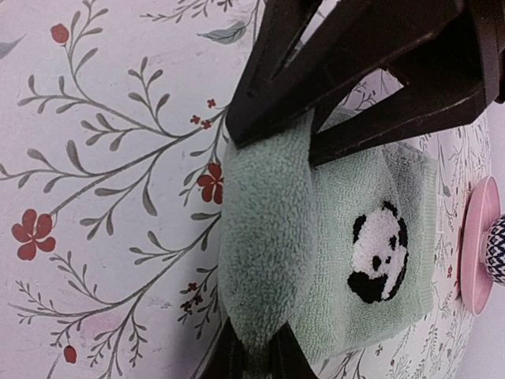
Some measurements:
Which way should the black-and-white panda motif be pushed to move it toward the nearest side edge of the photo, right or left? right
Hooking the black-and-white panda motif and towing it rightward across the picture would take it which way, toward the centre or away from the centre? away from the centre
